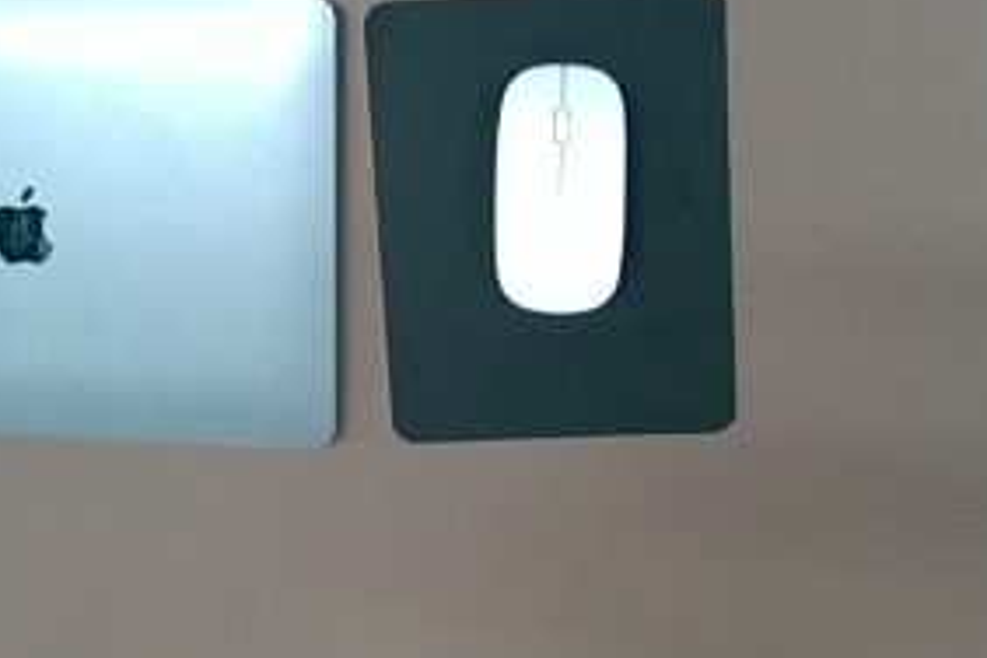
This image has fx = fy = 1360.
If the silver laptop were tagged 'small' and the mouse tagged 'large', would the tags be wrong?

Yes

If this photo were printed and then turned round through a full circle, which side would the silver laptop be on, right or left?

Left

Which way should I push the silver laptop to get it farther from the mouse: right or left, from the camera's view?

Left

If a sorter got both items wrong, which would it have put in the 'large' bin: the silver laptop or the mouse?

The mouse

